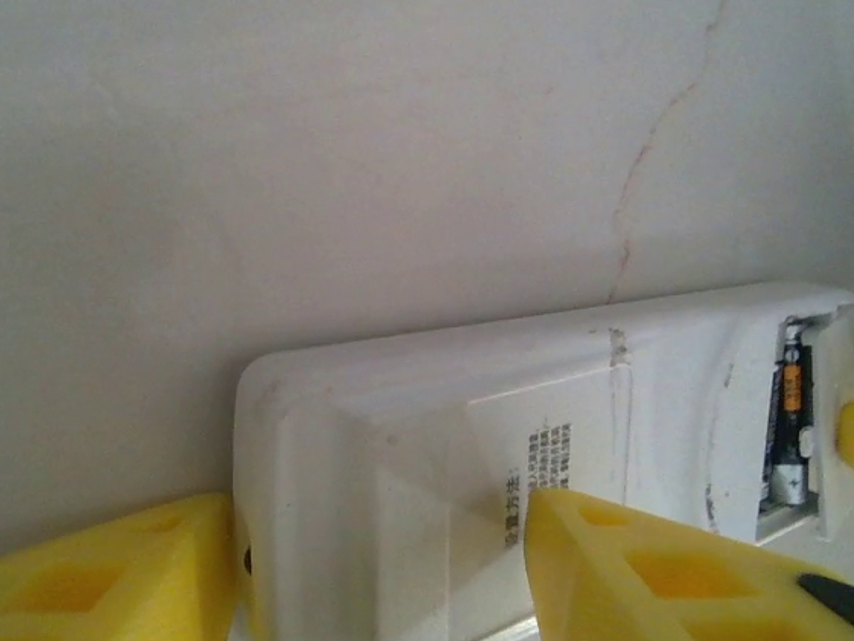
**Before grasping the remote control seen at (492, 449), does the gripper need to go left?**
Nope

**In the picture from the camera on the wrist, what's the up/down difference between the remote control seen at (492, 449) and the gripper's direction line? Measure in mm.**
Up 15 millimeters

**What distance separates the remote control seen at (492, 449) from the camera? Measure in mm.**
85 millimeters

